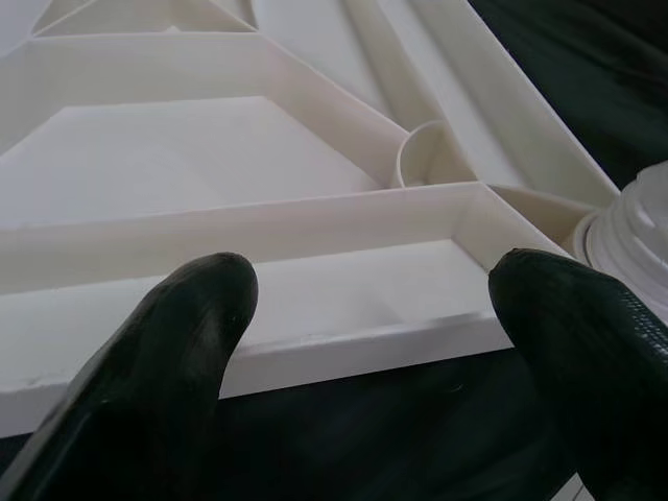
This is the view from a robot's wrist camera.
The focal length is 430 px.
the spot at (304, 344) rearward offset from the spot at (182, 290): 0.039 metres
sensor-to-spot at (246, 265) distance: 0.100 metres
sensor-to-spot at (506, 271) distance: 0.095 metres
depth separation the spot at (162, 389) to the spot at (347, 339): 0.054 metres
the spot at (519, 168) depth estimate: 0.192 metres
range the spot at (519, 168) to the spot at (347, 339): 0.127 metres
est. distance the spot at (304, 344) to the spot at (506, 271): 0.054 metres
